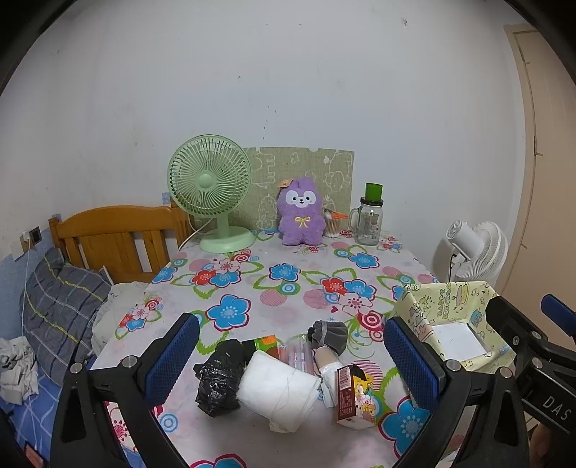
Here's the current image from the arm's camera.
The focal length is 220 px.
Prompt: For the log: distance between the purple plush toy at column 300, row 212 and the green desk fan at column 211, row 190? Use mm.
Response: 261 mm

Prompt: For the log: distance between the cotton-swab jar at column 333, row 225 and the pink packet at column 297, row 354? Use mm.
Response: 479 mm

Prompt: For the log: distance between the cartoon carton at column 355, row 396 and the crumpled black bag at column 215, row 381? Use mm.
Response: 152 mm

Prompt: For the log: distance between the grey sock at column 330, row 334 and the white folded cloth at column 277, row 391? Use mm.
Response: 117 mm

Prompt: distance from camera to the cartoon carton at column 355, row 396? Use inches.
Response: 7 in

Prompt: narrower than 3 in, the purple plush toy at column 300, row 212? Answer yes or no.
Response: no

